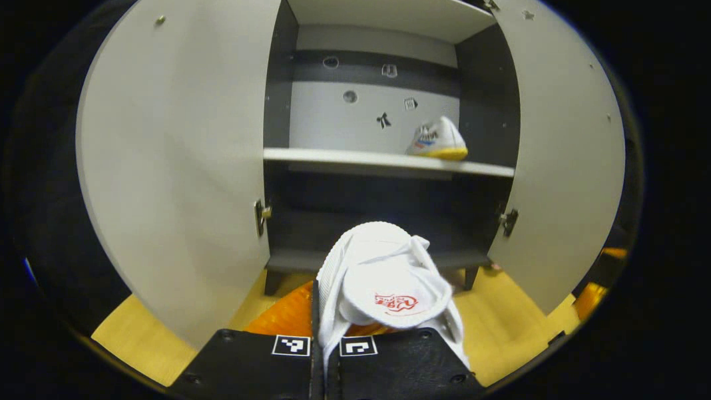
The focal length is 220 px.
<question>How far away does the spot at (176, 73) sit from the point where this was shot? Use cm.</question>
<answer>In this image, the depth of the spot at (176, 73) is roughly 7.9 cm.</answer>
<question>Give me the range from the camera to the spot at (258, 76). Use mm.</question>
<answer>The spot at (258, 76) lies at roughly 216 mm from the camera.</answer>
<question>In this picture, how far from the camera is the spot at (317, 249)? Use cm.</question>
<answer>The estimated depth of the spot at (317, 249) from the camera is 36.9 cm.</answer>
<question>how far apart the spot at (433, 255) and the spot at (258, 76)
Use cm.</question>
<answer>The distance separating the spot at (433, 255) and the spot at (258, 76) is roughly 43.9 cm.</answer>
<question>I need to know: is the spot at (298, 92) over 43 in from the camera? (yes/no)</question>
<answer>No.</answer>
